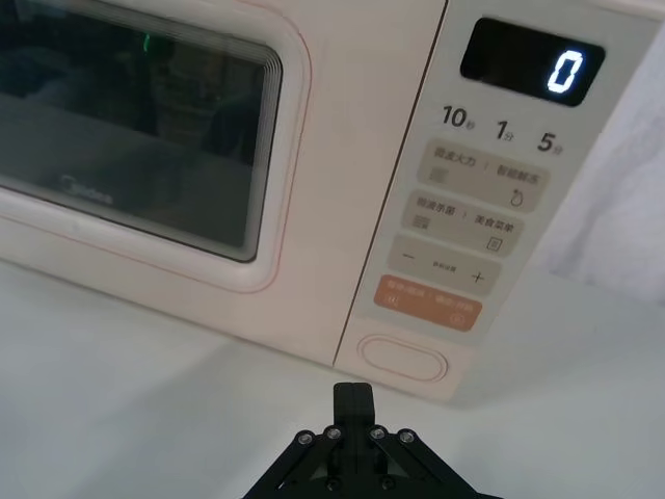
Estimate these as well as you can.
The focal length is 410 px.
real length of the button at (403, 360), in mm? 57
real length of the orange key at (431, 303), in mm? 59
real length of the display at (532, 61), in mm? 52
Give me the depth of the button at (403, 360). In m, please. 0.258
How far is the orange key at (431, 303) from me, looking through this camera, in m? 0.232
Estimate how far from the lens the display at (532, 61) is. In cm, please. 16.5
